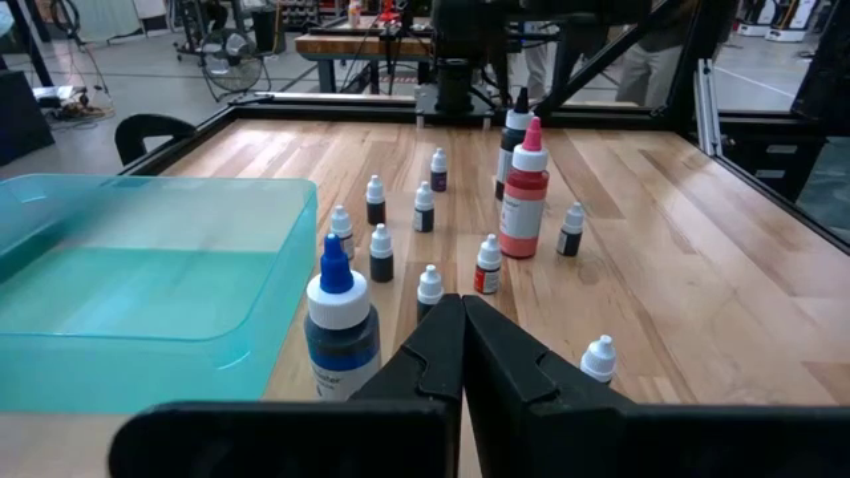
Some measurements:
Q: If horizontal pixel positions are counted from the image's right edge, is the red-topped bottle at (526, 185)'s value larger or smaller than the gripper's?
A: Smaller.
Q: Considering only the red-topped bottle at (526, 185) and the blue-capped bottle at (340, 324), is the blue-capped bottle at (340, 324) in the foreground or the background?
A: The foreground.
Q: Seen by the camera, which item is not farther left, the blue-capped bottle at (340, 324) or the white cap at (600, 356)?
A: The white cap.
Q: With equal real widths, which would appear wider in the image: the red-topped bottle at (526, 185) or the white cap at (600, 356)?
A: The white cap.
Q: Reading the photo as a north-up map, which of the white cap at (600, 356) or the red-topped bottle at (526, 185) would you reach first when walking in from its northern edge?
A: The red-topped bottle.
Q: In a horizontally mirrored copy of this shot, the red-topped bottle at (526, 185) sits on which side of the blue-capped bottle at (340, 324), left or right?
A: Left.
